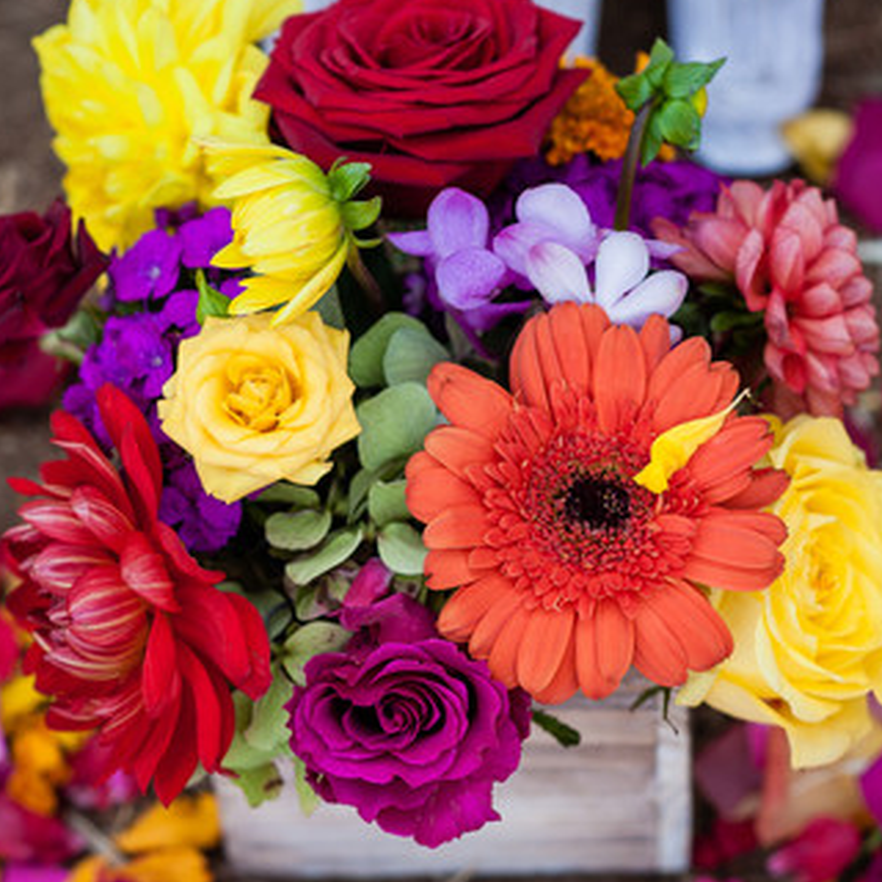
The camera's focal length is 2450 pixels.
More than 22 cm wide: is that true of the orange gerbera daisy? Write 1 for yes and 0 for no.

0

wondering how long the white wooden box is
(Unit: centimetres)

about 15.4 cm

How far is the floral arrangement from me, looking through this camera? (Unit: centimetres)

about 64.8 cm

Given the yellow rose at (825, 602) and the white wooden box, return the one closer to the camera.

the yellow rose

